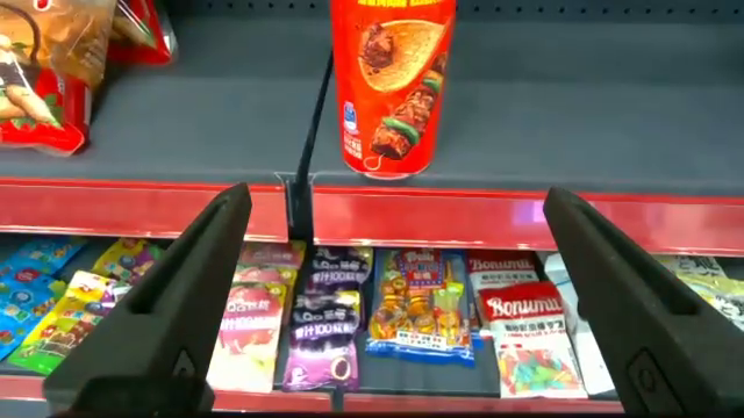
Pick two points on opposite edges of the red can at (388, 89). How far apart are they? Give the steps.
Real size ≈ 6.2 cm
Edges: (336, 89), (443, 89)
Size in pixels = 443 - 336 = 107 px
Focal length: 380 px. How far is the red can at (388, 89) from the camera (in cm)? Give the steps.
Depth = focal length · real size / size in pixels = 380 · 6.2 / 107 = 22.0 cm
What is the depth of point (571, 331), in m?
0.593
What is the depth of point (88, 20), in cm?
30.7
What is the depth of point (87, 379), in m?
0.066
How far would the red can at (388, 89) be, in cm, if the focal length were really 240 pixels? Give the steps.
Depth = focal length · real size / size in pixels = 240 · 6.2 / 107 = 13.9 cm
